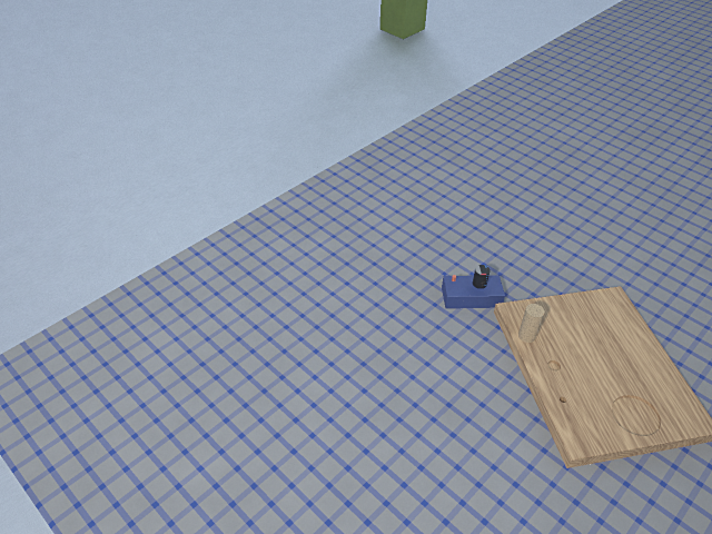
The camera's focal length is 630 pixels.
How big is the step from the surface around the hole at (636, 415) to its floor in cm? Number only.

0.4

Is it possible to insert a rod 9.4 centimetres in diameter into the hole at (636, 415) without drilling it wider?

no

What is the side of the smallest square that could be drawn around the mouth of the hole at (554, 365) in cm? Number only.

1.4

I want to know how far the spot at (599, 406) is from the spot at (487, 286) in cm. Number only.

19.2

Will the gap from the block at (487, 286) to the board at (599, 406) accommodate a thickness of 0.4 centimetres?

yes

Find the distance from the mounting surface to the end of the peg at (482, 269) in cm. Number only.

2.4

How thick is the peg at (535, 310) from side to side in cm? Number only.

2.0

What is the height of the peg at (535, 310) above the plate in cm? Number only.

4.4

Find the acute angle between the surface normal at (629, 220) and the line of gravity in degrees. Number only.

0

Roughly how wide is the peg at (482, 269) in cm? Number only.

1.8

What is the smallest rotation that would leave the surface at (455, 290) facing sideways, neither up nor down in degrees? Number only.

88

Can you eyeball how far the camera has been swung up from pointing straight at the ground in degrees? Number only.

46

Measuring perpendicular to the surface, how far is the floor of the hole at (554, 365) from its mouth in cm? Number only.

0.5

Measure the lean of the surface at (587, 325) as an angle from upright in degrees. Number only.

90

